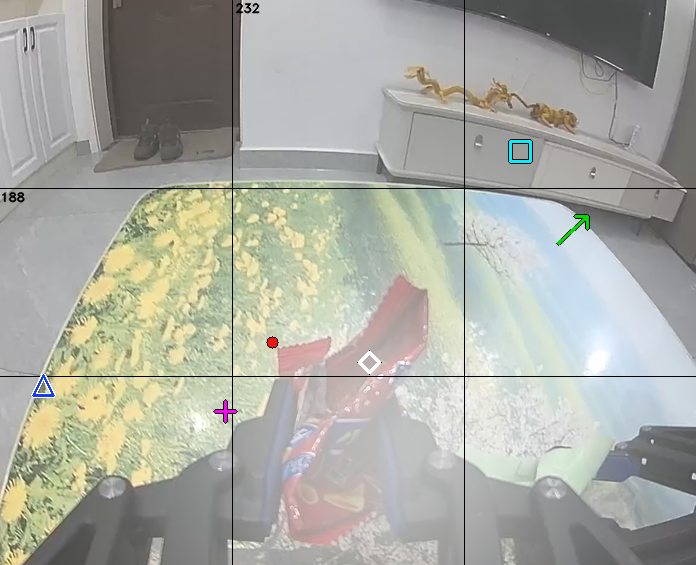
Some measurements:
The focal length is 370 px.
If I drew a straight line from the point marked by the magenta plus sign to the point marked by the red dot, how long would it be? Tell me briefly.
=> About 0.060 m.
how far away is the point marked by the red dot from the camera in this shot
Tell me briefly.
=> Roughly 0.243 m.
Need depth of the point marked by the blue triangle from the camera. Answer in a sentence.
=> The depth is 0.184 m.
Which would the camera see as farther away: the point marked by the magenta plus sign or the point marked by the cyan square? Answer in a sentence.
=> The point marked by the cyan square is further.
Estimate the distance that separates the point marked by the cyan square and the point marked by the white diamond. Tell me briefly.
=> ~1.517 m
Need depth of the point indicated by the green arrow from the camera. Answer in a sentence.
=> I'd say 1.693 m.
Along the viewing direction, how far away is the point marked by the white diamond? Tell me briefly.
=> 0.108 m from the camera.
